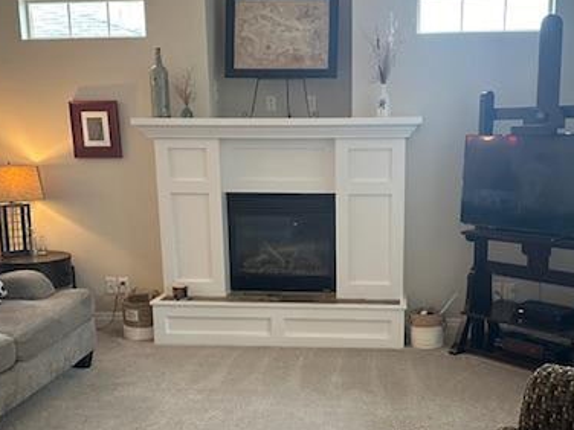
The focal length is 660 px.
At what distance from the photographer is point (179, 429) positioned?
124 inches

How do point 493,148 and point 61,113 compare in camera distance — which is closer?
point 493,148

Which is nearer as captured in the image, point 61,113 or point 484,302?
point 484,302

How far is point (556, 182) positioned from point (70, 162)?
11.0 feet

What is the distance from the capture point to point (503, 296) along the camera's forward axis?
4.46 m

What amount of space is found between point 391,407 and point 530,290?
5.40 feet

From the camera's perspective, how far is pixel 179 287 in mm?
4581

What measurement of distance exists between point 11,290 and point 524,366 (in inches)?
120

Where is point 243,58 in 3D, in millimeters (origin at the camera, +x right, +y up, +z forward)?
(-289, 1069, 4679)

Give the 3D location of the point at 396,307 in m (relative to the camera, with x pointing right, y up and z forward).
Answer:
(0.72, -0.61, 4.25)

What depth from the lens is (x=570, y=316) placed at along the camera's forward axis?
3745 mm

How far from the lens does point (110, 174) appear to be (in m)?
4.90

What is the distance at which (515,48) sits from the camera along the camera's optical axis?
4301 mm

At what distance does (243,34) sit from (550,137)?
2.19 metres

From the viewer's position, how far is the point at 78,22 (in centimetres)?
487

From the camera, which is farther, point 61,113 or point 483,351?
point 61,113

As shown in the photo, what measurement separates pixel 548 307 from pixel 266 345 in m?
1.85

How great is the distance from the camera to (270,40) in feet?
15.2

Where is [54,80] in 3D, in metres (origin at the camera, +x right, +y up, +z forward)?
(-1.62, 0.94, 4.88)

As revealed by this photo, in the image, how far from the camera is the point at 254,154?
453 centimetres

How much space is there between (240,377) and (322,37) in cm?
234
